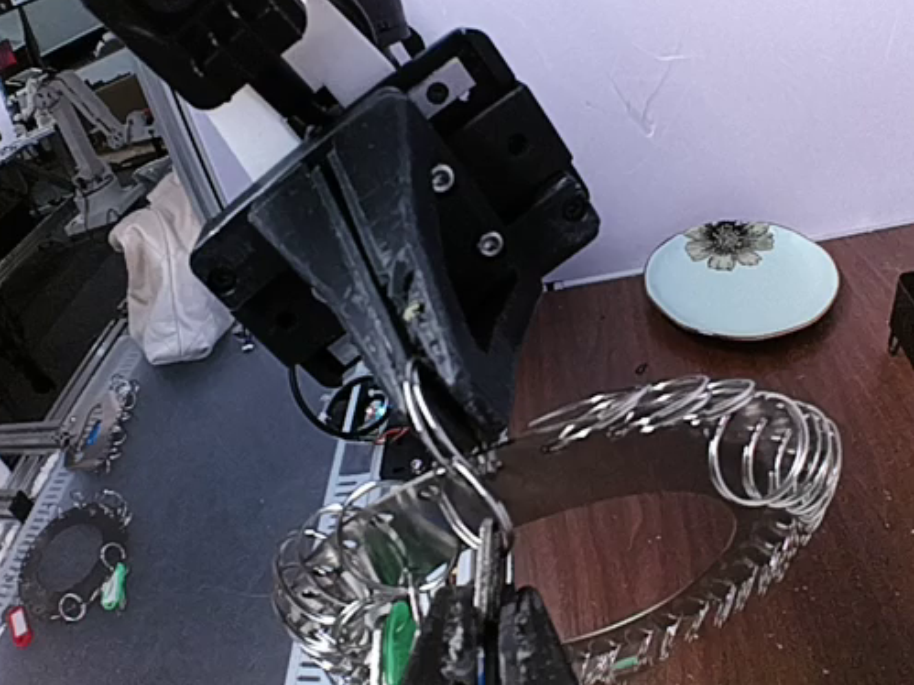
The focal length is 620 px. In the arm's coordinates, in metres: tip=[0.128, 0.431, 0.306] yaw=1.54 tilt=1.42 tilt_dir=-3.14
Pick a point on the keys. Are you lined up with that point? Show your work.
Keys: at (482, 550)
Spot straight below the gripper: (489, 612)
Offset right in the image ≈ 0.001 m
Offset up in the image ≈ 0.007 m
Image right, in the arm's axes = (cos(yaw), sin(yaw)) = (cos(1.54), sin(1.54)) = (0.031, 1.000)
Image up, in the arm's axes = (-sin(yaw), cos(yaw)) = (-1.000, 0.031)
Move = offset right × image right + offset up × image up = 0.001 × (0.031, 1.000) + 0.007 × (-1.000, 0.031) = (-0.007, 0.001) m
Goal = tip + move = (0.128, 0.431) + (-0.007, 0.001) = (0.121, 0.432) m
Length of the move = √((-0.007)² + 0.001²) = 0.007 m
Lined up (within 0.02 m)? 0.007 < 0.02, so yes
